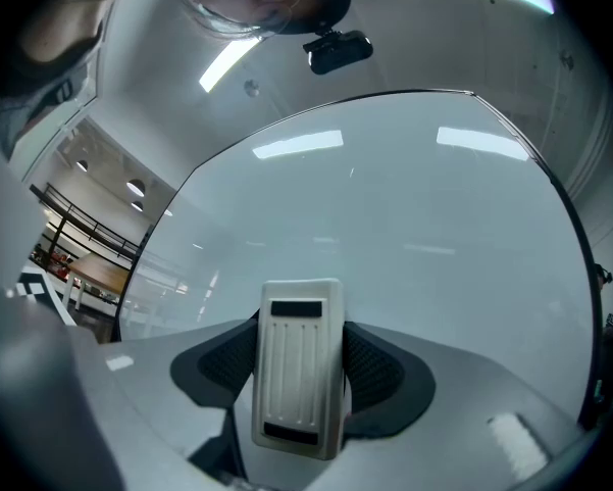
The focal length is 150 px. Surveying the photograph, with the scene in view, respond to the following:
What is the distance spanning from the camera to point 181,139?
1864mm

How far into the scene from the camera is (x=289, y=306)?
8.6 cm

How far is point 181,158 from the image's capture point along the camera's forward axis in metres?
2.070

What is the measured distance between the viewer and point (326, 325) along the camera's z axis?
0.078m

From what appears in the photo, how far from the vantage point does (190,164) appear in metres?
2.253

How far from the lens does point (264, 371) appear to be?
7.3 centimetres

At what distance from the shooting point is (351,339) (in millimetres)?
78
